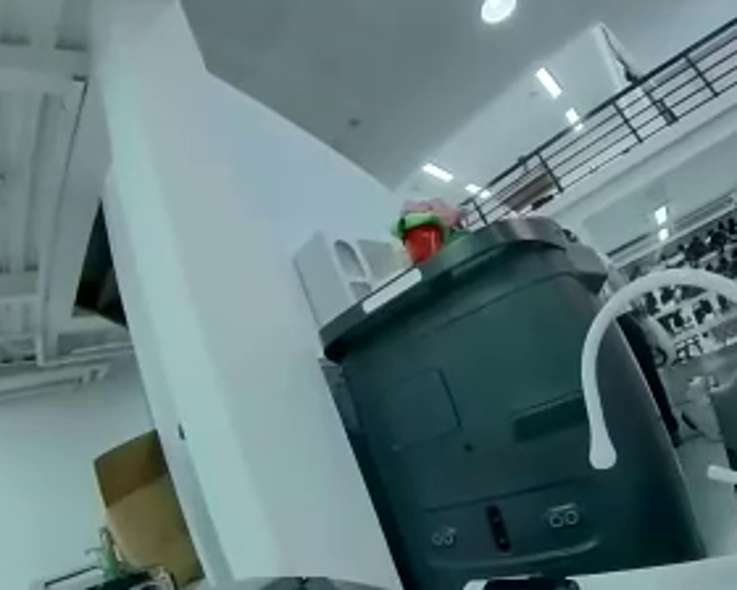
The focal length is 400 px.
(1) How long would a straight line from the surface at (290, 470) to the surface at (1, 385) be?
Solution: About 4.04m.
(2) Please determine how far apart the surface at (401, 125) and the surface at (59, 554) are.
Solution: About 6.87m.
(3) Along the viewing direction, how far away is the surface at (59, 554)?
Solution: About 2.52m.
(4) What's the distance from my viewpoint to the surface at (1, 385)?
Solution: About 2.80m.
